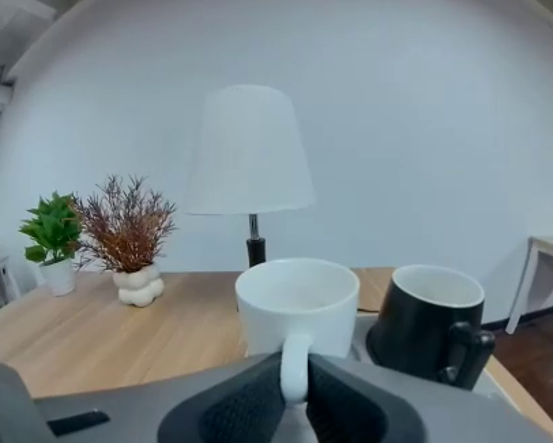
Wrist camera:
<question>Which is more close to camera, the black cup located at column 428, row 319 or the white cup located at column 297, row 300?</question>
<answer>the black cup</answer>
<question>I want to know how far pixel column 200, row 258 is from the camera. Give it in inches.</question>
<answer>43.8 in</answer>
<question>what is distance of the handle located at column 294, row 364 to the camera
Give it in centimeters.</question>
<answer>8.6 cm</answer>
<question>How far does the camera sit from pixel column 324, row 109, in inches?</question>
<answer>35.8 in</answer>
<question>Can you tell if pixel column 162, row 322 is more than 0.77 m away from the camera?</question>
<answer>no</answer>
